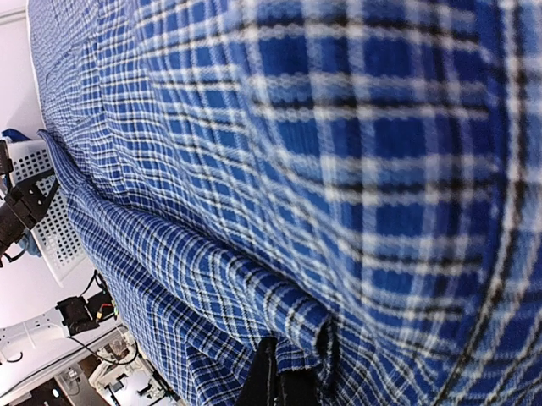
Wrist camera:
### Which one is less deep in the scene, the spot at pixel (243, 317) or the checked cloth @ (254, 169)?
the checked cloth @ (254, 169)

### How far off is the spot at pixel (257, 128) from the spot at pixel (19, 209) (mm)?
443 mm

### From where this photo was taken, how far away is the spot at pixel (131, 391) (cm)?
311 cm

